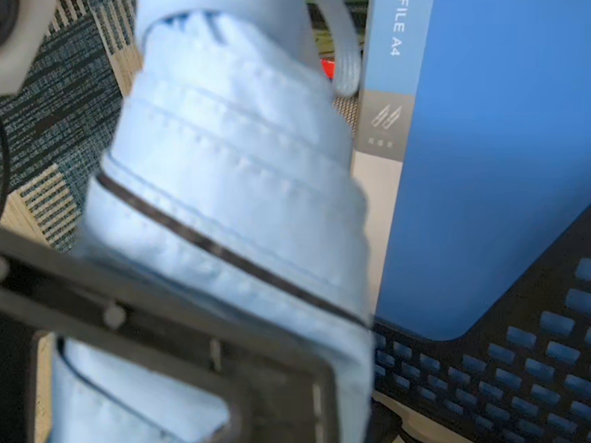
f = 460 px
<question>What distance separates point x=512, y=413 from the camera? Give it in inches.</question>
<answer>I'd estimate 14.1 in.</answer>
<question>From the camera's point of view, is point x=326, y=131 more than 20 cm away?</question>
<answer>no</answer>
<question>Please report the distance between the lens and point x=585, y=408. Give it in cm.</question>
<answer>I'd estimate 32.2 cm.</answer>
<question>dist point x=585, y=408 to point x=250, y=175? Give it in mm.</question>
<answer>Approximately 329 mm.</answer>
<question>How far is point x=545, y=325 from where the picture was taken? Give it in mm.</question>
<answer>Point x=545, y=325 sits about 300 mm away.</answer>
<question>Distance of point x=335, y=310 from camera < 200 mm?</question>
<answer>yes</answer>
